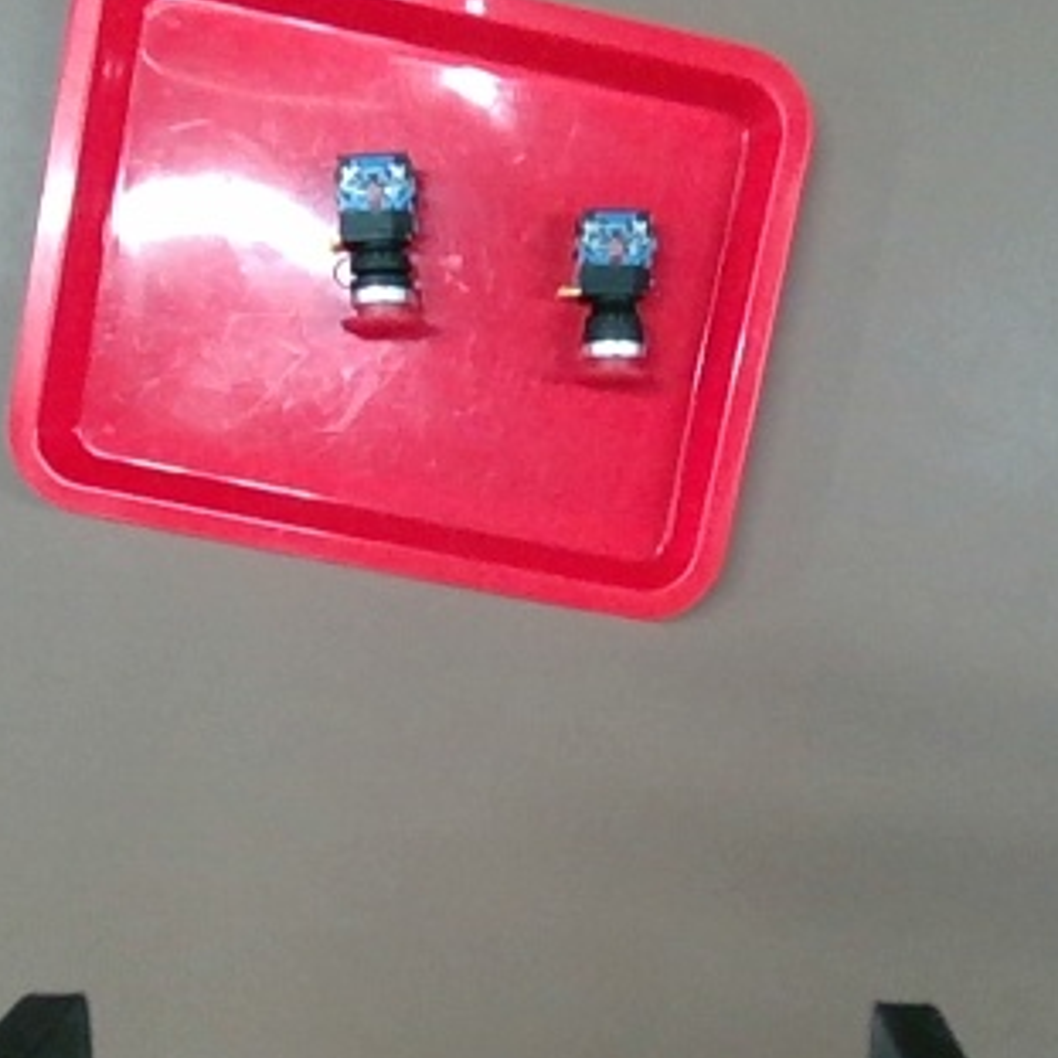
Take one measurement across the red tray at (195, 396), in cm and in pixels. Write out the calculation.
True span ≈ 33.2 cm
Edges: (41, 199), (765, 340)
Span in the image = √((765 − 41)² + (340 − 199)²) = 738 px
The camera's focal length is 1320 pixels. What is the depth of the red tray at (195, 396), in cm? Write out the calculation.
Distance = focal length × true span ÷ span in the image = 1320 × 33.2 ÷ 738 = 59.4 cm
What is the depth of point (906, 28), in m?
0.622
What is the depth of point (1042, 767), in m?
0.675
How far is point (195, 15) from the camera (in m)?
0.599
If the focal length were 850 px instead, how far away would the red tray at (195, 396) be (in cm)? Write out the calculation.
Distance = focal length × true span ÷ span in the image = 850 × 33.2 ÷ 738 = 38.2 cm
